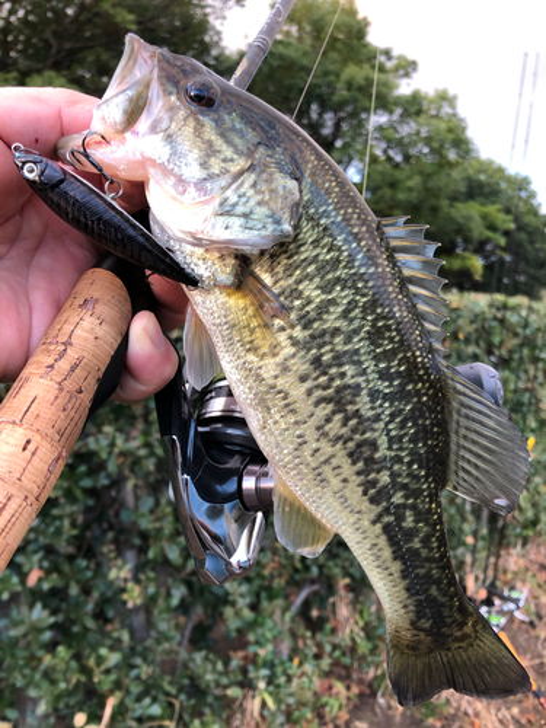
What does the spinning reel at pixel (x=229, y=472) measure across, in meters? 0.078m.
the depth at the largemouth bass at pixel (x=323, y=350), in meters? 0.190m.
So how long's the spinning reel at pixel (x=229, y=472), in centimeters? 12.7cm.
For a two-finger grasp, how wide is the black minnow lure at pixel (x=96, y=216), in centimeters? 1.1cm.
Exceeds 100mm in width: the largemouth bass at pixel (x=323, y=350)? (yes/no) No.
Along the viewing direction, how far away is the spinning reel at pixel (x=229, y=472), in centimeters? 22.1cm.
